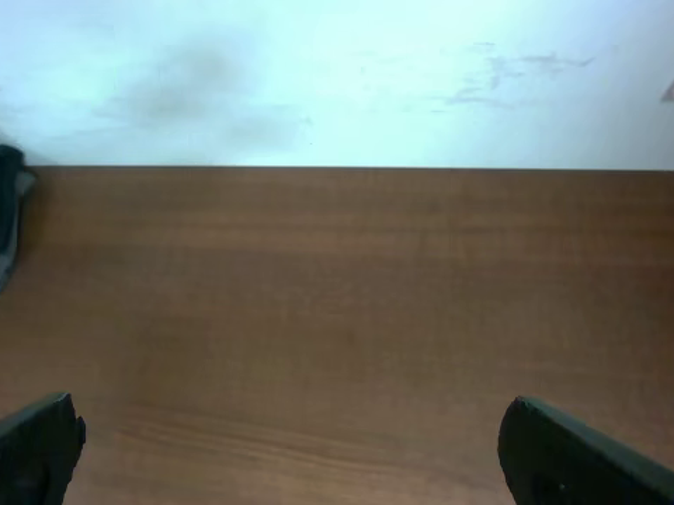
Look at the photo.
Need the closer of the spot at pixel 548,467 and the spot at pixel 361,162 to the camera.

spot at pixel 548,467

I'm wondering how far the spot at pixel 378,351 is from the spot at pixel 361,162. [cm] Digits only.

28.3

Q: distance between the spot at pixel 392,177 and the spot at pixel 148,173, in cm? Digits only.

39.4

Do you think the spot at pixel 392,177 or the spot at pixel 202,59 is closer to the camera?

spot at pixel 202,59

How far into the scene is the spot at pixel 378,351, counting from the camera, in cm? Digits only.

57.1

